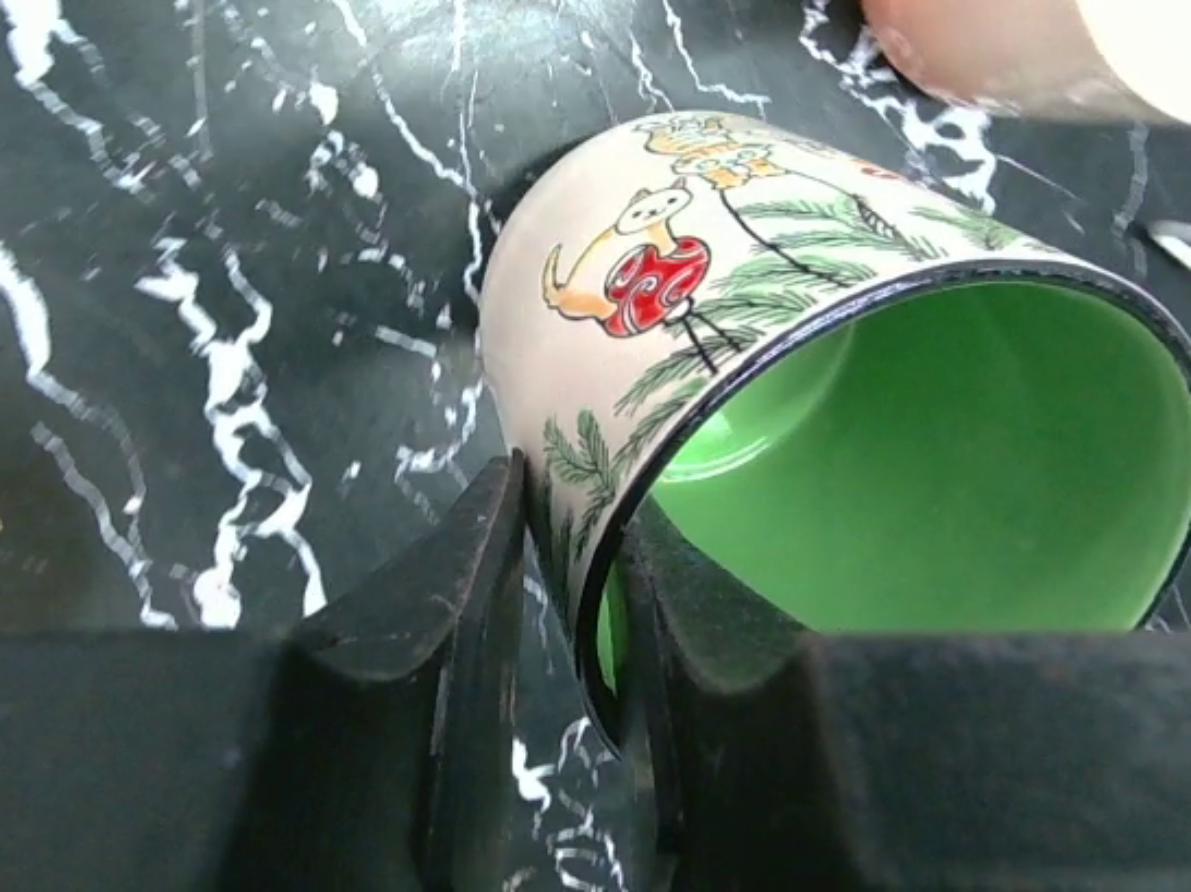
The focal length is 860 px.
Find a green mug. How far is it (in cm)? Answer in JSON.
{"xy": [921, 422], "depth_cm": 18.4}
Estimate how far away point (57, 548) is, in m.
0.237
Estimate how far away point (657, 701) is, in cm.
6.3
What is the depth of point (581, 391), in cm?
12.9
